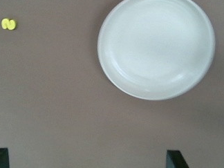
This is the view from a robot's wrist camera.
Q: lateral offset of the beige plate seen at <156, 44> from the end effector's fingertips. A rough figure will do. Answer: 10 centimeters to the right or so.
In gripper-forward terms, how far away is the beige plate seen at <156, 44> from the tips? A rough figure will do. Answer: That'd be 33 centimeters.
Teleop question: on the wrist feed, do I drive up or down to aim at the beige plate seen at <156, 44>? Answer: Looks like up.
